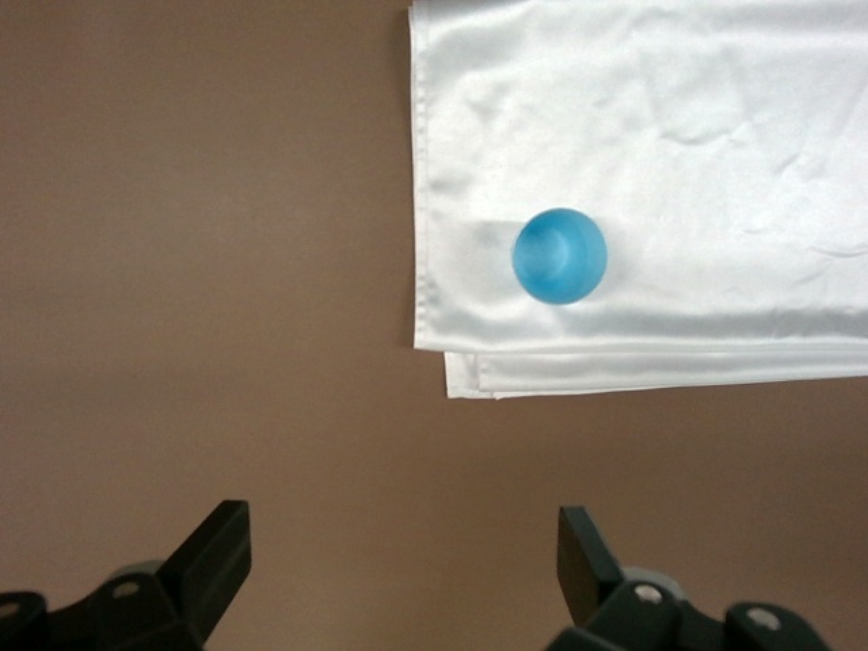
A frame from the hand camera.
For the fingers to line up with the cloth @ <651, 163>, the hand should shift 20.5 cm right.
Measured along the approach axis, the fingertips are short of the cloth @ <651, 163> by 33.2 cm.
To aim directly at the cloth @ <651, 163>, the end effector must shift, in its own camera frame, up.
